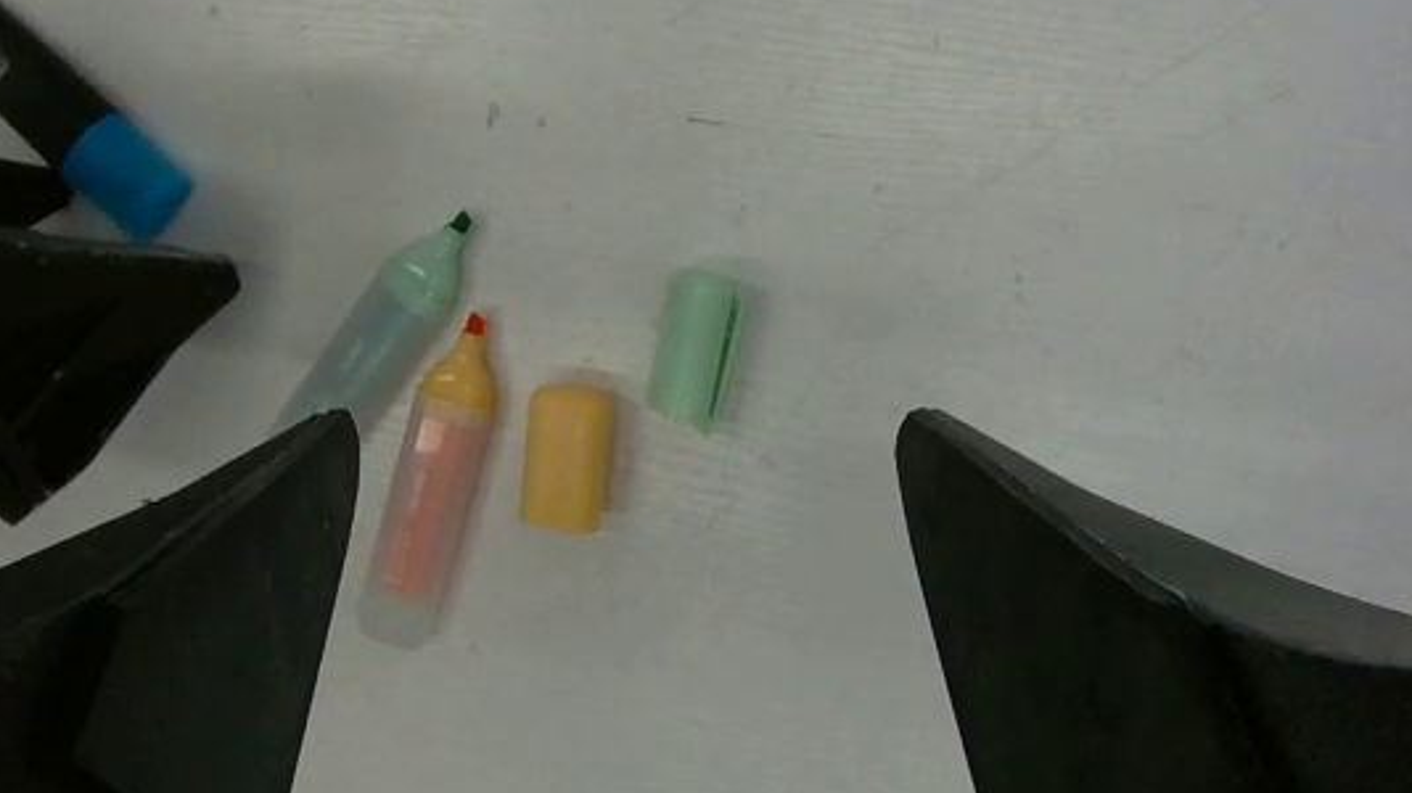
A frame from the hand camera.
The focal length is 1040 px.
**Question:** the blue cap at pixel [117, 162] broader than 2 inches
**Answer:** no

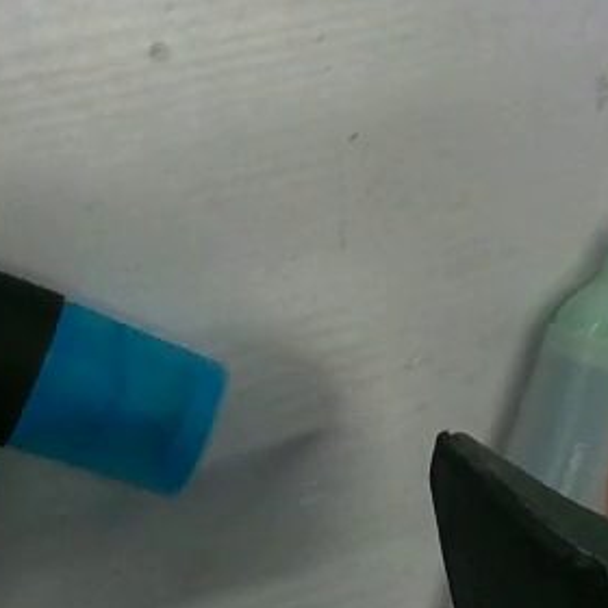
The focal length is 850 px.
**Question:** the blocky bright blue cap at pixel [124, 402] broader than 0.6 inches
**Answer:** yes

